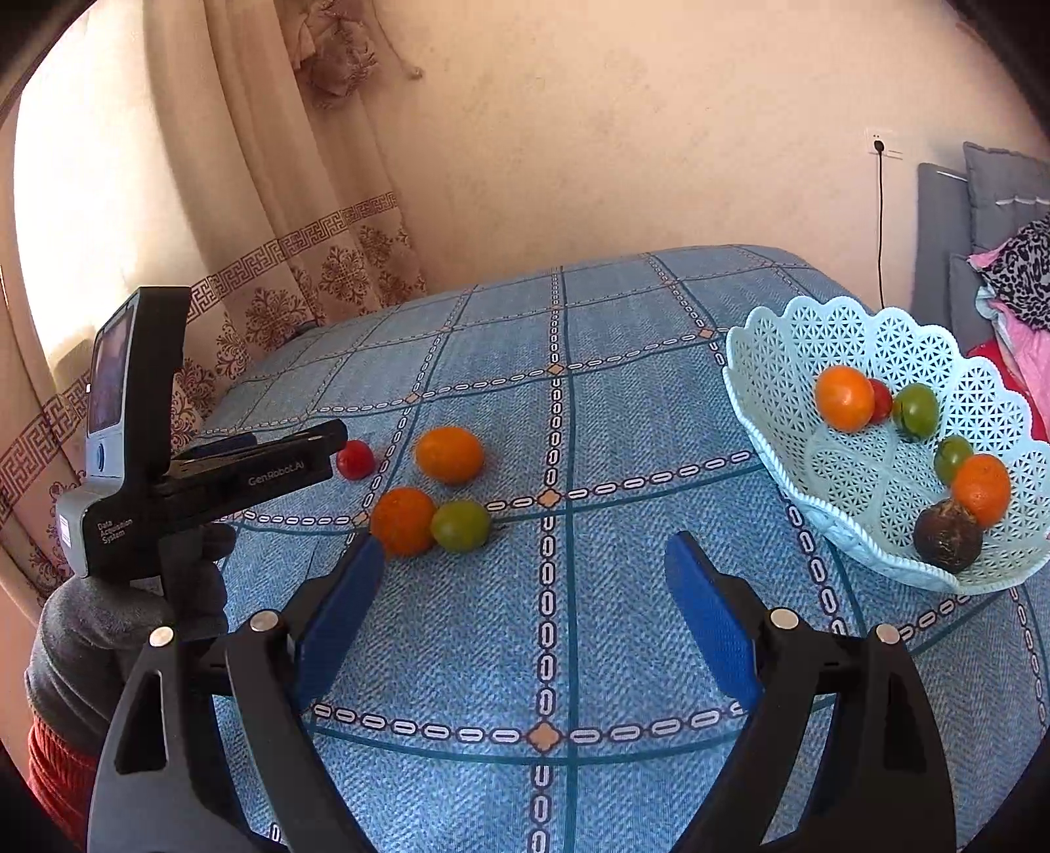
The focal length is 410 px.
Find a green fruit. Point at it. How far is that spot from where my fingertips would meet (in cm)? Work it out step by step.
Where the fingertips would meet: pixel (523, 542), depth ≈ 12.9 cm
Green fruit: pixel (461, 525), depth ≈ 20.0 cm
Ahead = object depth − fingertip depth = 20.0 − 12.9 = 7.1 cm
Right of the fingertips ≈ -3.1 cm
Down from the fingertips ≈ 1.2 cm
Total distance = √(ahead² + right² + down²) = √(7.1² + (-3.1)² + 1.2²) = 7.8 cm
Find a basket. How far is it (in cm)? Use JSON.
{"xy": [861, 487], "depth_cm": 15.0}
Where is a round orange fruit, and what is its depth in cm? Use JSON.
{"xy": [402, 516], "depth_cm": 20.4}
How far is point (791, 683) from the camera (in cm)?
5.0
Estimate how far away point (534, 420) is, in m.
0.281
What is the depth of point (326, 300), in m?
0.788
